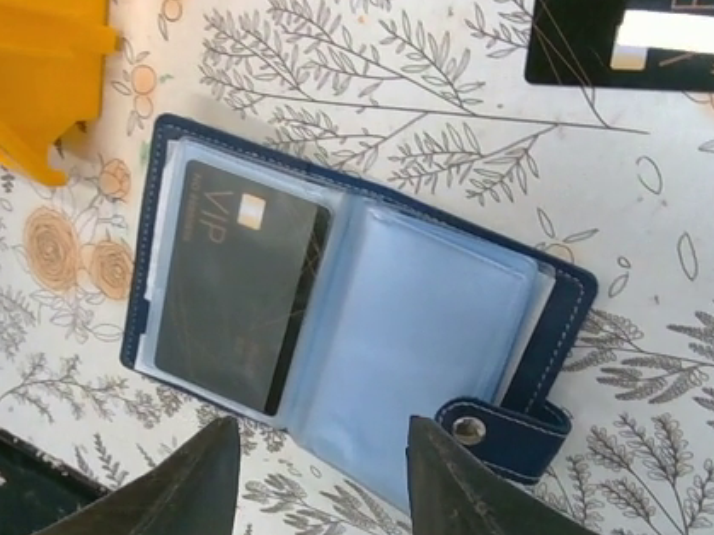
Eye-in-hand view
**Would it be wrong to say the dark card at (249, 241) is in the left half of the picture?**
No

**Does the dark card at (249, 241) come before or after the image centre in a left-to-right scan?**
Before

